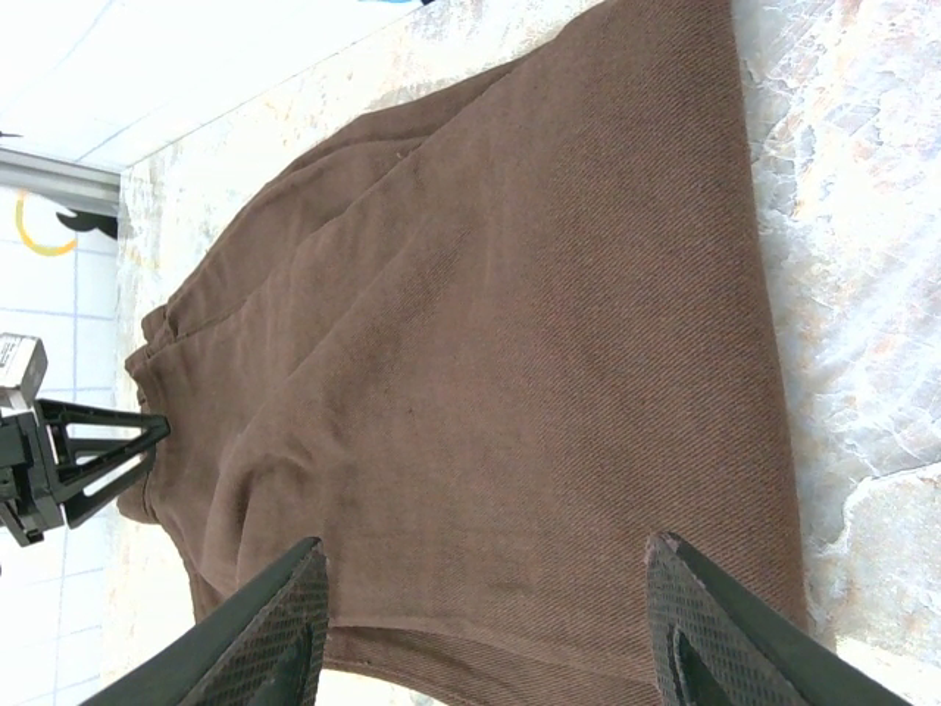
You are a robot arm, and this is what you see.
Fingertips: closer than 3.4 inches to the brown cloth located at (472, 356)? (yes/no) Answer: No.
